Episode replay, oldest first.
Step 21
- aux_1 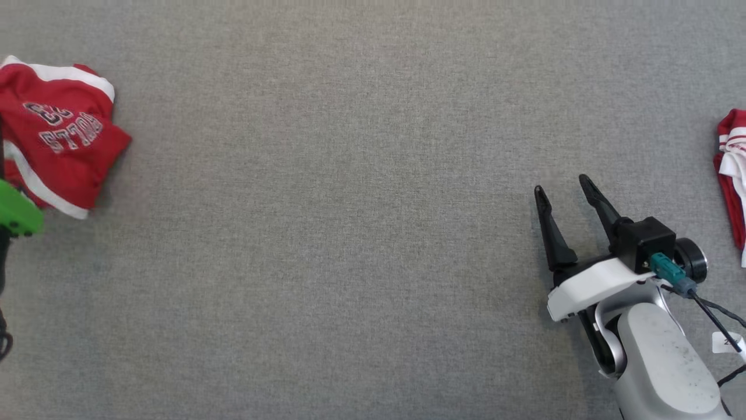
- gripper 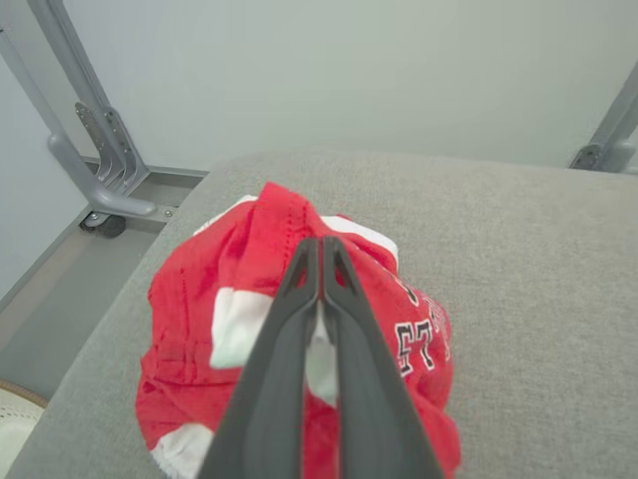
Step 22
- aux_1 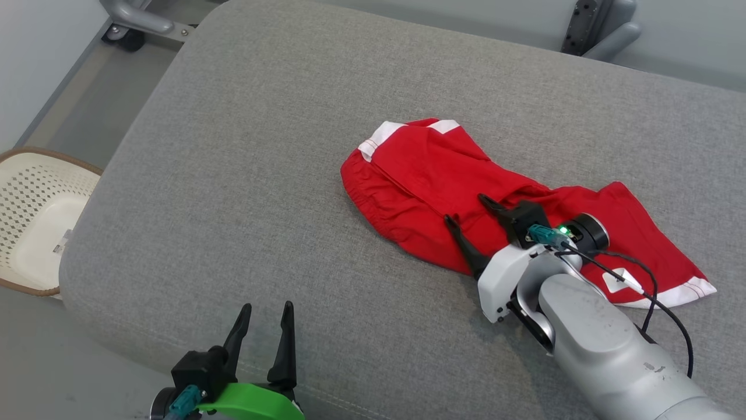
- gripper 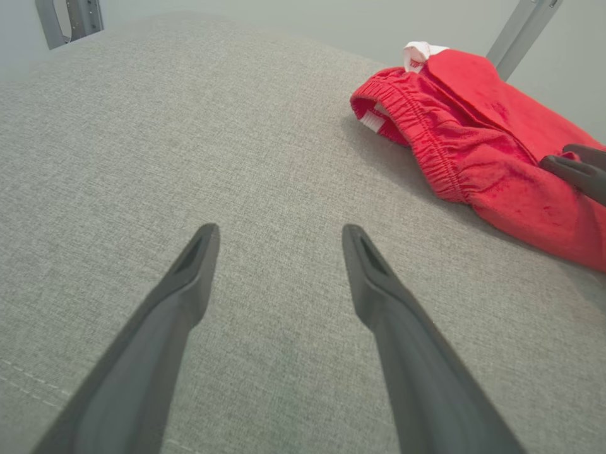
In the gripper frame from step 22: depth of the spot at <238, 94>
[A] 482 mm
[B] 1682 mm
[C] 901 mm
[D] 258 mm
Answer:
[D]
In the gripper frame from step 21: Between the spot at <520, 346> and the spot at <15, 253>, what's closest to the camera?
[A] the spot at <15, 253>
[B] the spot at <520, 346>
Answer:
[B]
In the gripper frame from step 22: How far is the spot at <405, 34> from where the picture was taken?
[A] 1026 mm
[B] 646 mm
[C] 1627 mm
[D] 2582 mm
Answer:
[B]
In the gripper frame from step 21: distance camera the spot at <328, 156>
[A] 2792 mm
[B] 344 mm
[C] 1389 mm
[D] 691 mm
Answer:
[B]
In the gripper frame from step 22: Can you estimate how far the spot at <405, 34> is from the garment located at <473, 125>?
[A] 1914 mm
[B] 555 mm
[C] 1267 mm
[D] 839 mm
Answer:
[B]
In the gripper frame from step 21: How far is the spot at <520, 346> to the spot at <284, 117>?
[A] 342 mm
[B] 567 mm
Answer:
[B]
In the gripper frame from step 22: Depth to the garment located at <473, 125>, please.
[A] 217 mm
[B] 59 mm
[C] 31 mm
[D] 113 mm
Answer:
[A]
